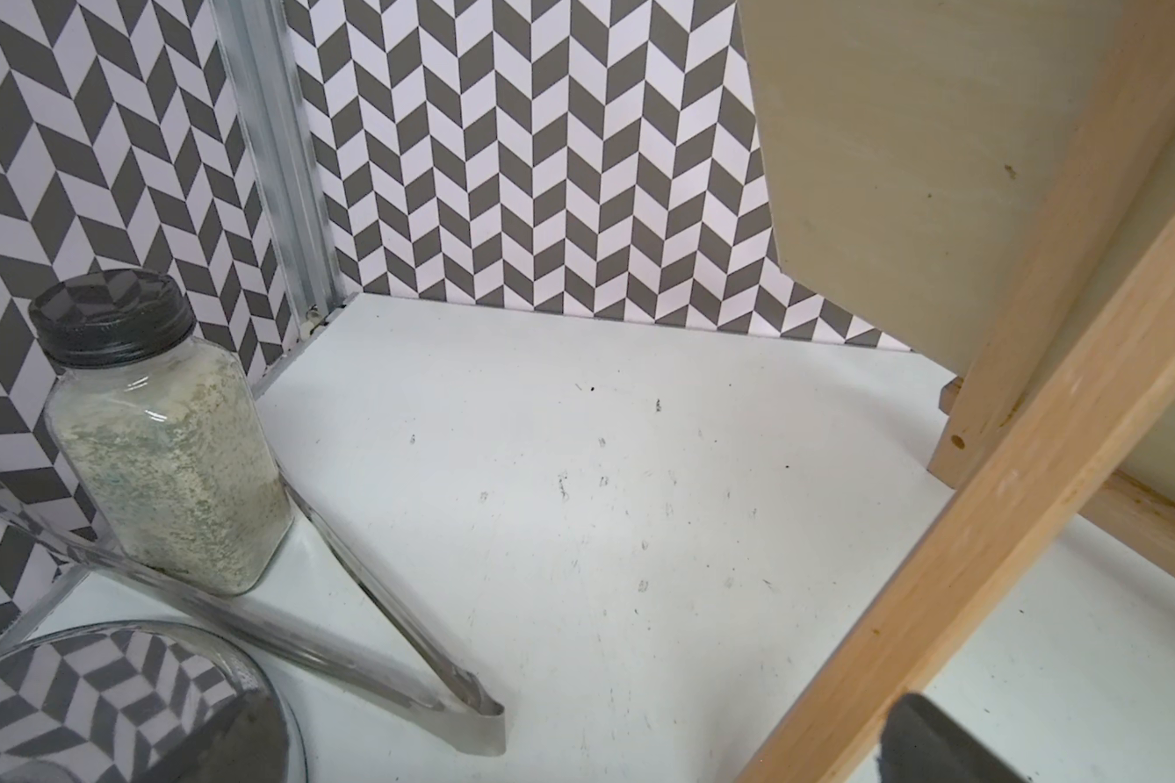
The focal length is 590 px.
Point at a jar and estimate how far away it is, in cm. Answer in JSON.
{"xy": [150, 414], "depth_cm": 22.3}
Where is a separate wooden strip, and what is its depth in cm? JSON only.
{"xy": [1134, 363], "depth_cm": 11.4}
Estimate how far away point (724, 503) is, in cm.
32.1
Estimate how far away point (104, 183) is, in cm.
34.3
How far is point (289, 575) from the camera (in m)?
0.280
